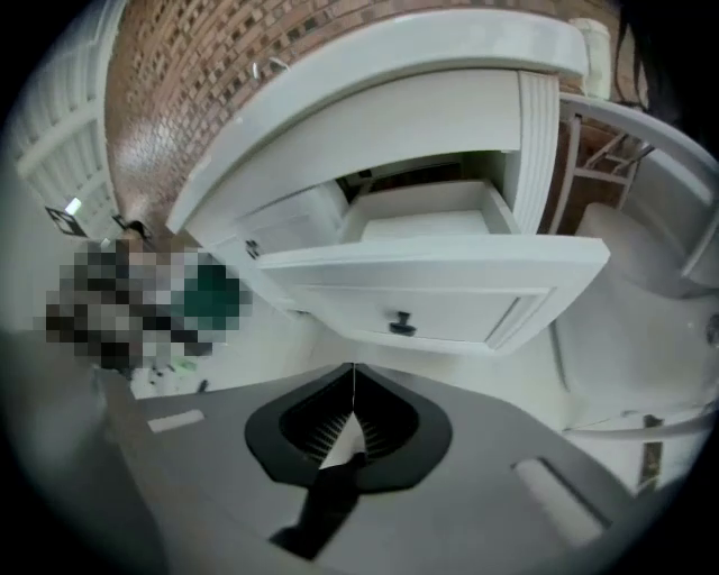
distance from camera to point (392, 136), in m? 0.175 m
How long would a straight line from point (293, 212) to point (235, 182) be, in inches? 6.0 in
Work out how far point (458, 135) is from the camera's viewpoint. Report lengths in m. 0.147 m
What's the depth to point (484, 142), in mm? 139 mm
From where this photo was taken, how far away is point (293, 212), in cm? 33.0 cm
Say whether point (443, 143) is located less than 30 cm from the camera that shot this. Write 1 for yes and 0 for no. 1
